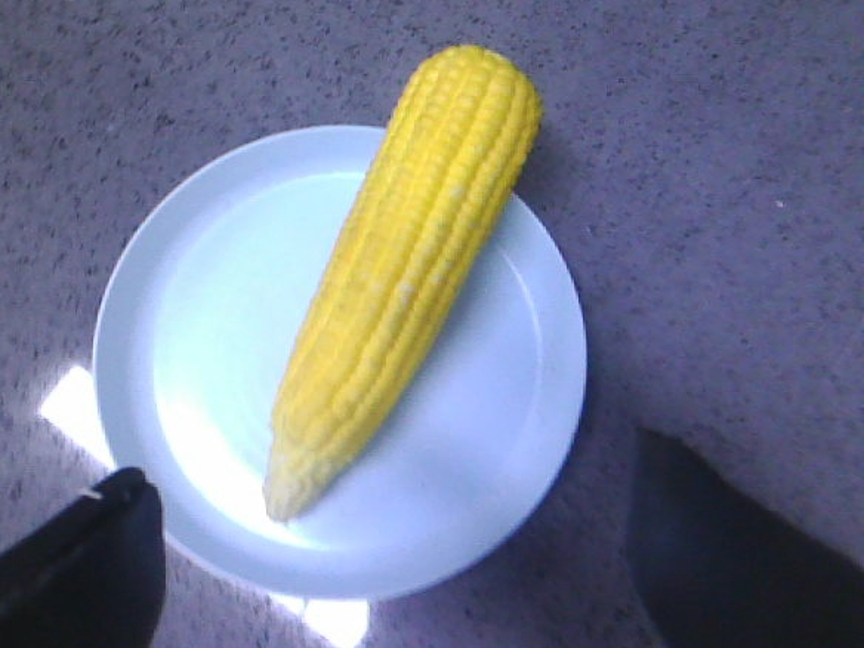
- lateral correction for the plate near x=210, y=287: left
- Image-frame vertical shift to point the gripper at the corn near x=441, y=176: up
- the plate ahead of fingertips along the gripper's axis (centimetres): 18.3
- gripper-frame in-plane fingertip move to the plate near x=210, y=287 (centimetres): 7.6 to the left and 2.2 down
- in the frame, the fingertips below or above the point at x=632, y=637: above
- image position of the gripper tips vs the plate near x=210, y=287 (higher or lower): lower
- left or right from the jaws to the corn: right
